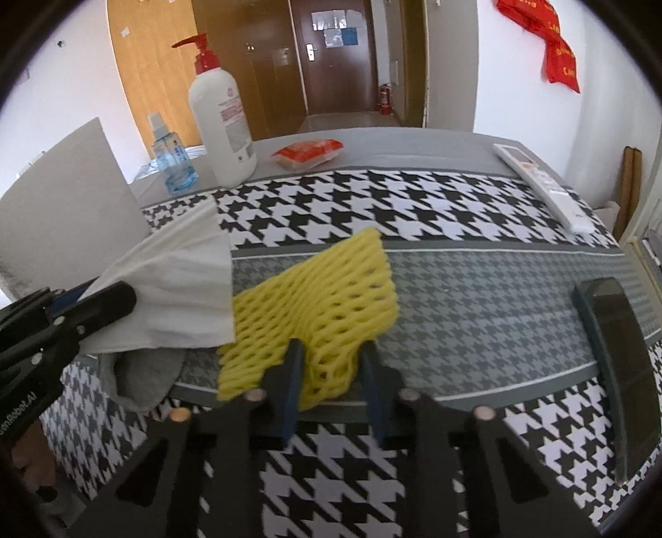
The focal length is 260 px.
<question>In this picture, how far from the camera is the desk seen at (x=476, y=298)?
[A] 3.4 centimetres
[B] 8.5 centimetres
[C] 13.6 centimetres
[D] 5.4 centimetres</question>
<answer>C</answer>
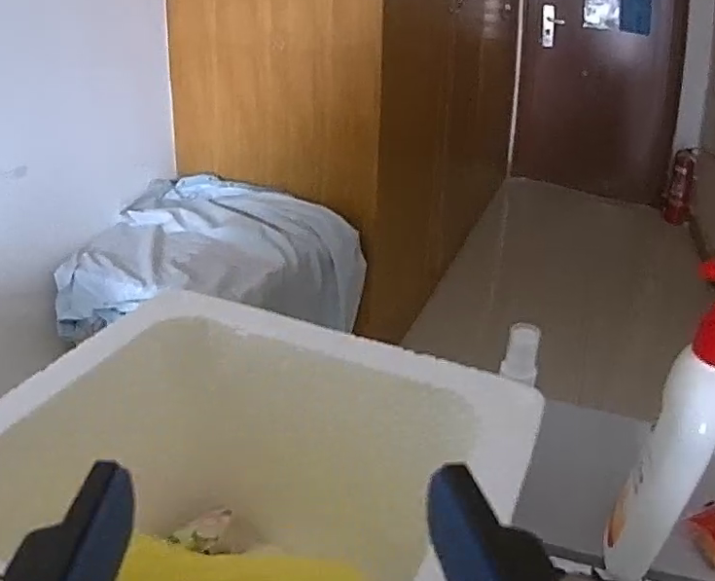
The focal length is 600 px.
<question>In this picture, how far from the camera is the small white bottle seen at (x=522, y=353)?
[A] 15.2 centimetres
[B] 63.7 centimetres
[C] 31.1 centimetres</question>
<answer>C</answer>
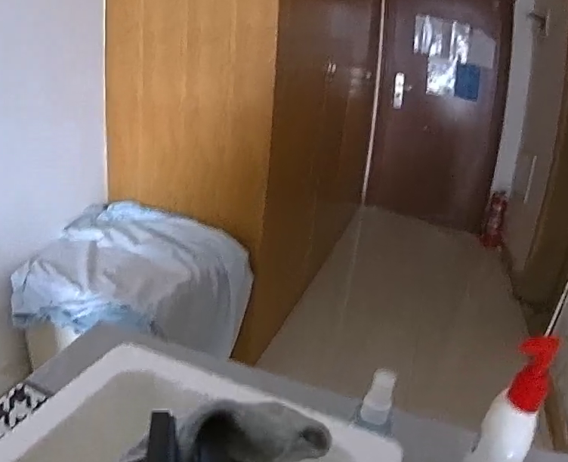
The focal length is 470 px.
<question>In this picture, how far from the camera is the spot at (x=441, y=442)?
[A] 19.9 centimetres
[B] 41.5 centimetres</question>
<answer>B</answer>
